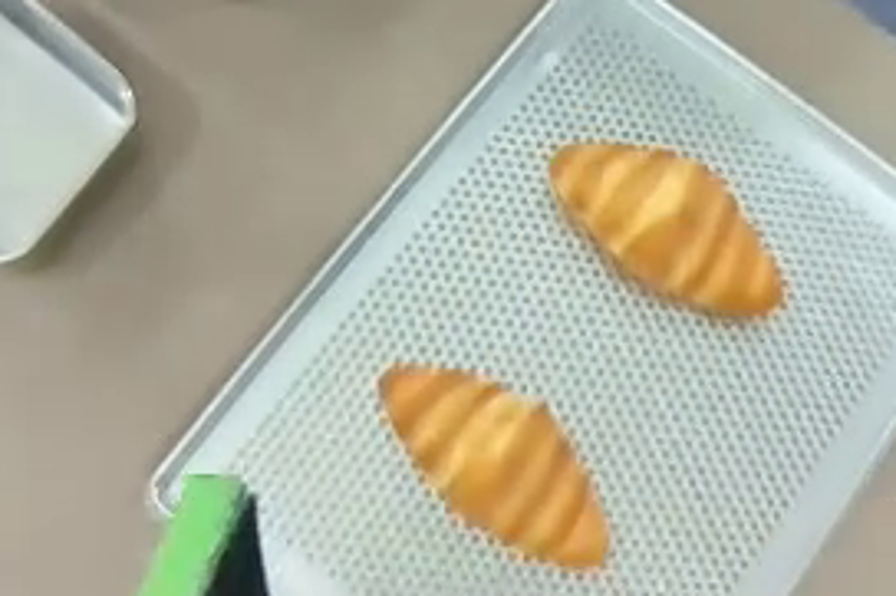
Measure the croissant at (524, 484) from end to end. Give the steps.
Real span ≈ 14.0 cm
Edges: (407, 367), (600, 560)
Apparent span = √((600 − 407)² + (560 − 367)²) = 273 px
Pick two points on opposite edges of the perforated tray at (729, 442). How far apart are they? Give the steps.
Real span ≈ 30.5 cm
Edges: (362, 225), (809, 556)
Apparent span = √((809 − 362)² + (556 − 225)²) = 556 px
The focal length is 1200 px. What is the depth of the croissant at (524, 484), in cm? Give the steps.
Depth = focal length × real span ÷ apparent span = 1200 × 14.0 ÷ 273 = 61.5 cm
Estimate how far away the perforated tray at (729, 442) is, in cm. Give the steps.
Depth = focal length × real span ÷ apparent span = 1200 × 30.5 ÷ 556 = 65.8 cm
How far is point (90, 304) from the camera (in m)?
0.613
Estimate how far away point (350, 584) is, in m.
0.587
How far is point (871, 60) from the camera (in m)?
0.729
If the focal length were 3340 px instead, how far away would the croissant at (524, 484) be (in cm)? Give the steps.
Depth = focal length × real span ÷ apparent span = 3340 × 14.0 ÷ 273 = 171.3 cm
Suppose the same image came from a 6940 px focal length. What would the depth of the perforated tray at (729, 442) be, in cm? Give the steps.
Depth = focal length × real span ÷ apparent span = 6940 × 30.5 ÷ 556 = 380.7 cm
